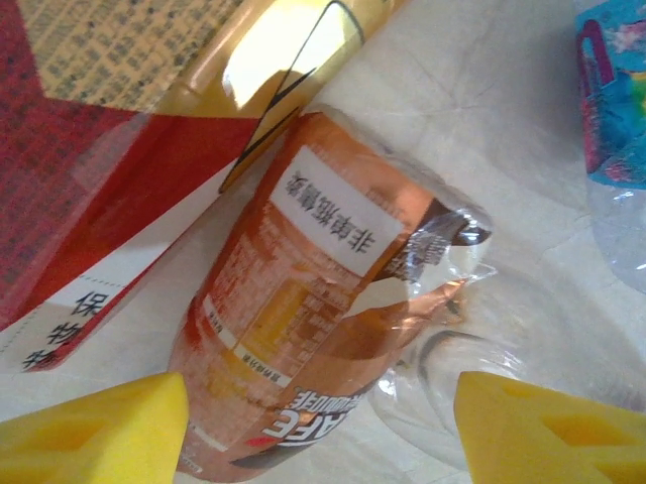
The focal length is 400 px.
(1) Depth check: which is nearer the camera, pixel x=244, y=88 or pixel x=445, y=345?
Solution: Pixel x=244, y=88
(2) camera to the brown-labelled bottle located at x=303, y=324 distance pls
Solution: 3.3 in
(3) Given 1 in, is pixel x=300, y=307 nearer the camera than that?
Solution: No
(4) Tell me how far into the scene the red label located at x=121, y=152 sits, measured from the camera.
Solution: 2.8 in
(5) From the camera's point of view, which is nearer: pixel x=366, y=351 or pixel x=451, y=460?
Solution: Pixel x=366, y=351
(6) From the camera's point of view, is pixel x=550, y=356 more than 9 in away?
Solution: No
(7) Guess how far pixel x=143, y=232 is from the lens.
Solution: 3.2 in
